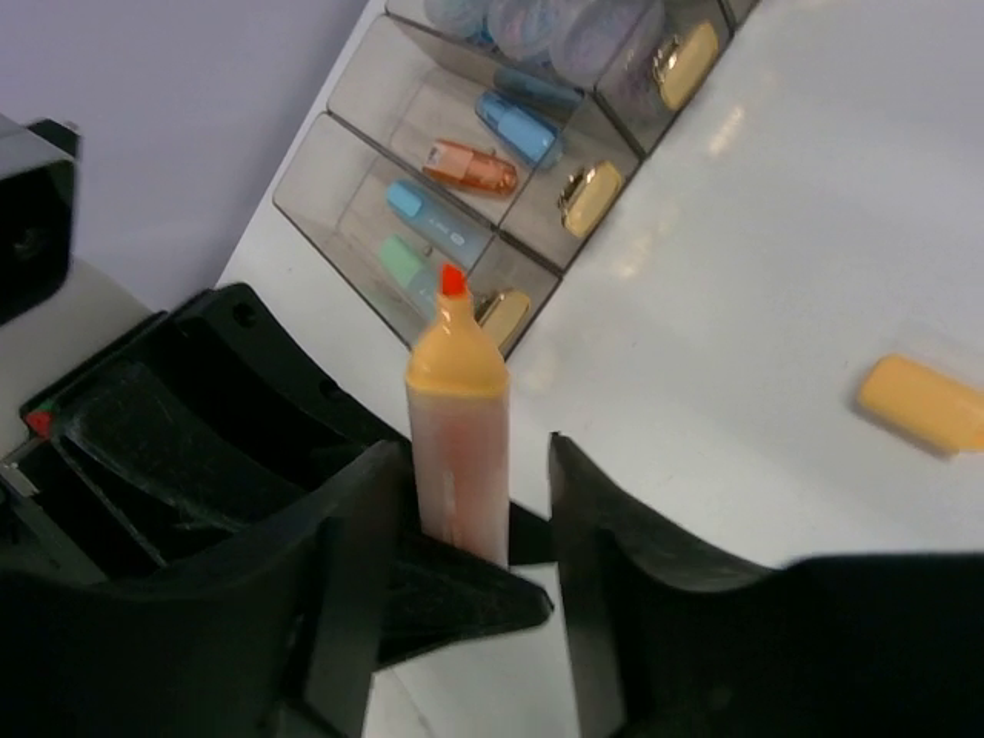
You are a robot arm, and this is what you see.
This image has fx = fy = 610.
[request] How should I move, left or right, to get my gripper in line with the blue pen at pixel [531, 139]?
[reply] right
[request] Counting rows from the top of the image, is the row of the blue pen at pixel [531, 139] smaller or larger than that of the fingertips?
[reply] smaller
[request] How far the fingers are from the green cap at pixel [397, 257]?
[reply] ~29.4 centimeters
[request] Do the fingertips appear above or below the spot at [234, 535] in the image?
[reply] above
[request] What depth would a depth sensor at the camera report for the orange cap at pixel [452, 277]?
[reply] ~11.8 centimeters
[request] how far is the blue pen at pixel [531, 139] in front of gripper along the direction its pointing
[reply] ~26.5 centimeters
